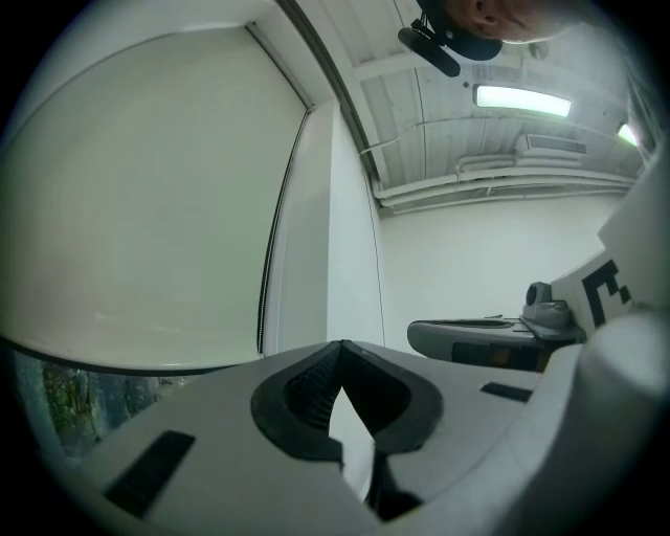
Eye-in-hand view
Distance from camera: which is greater, the spot at (388,153) or the spot at (243,143)?
the spot at (388,153)
How far is the spot at (443,324) from where the picture was taken?
110mm
what is distance between the spot at (198,192) and the spot at (426,200)
2033mm
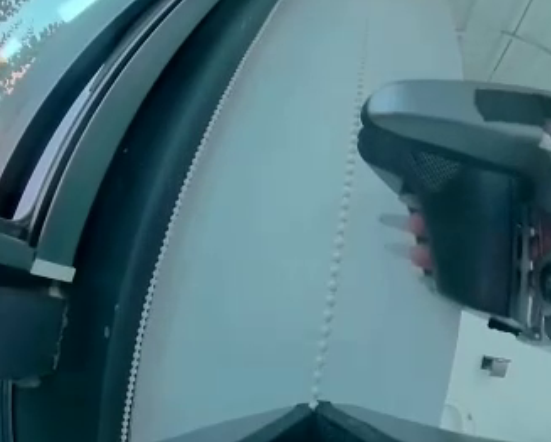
Distance from camera: which is greater, the spot at (236,243) or the spot at (496,218)?
the spot at (236,243)
How far is the white wall at (253,193) from where the picture was taken?
201mm
what is distance between the spot at (125,113) and the white wall at (253,193)
118mm
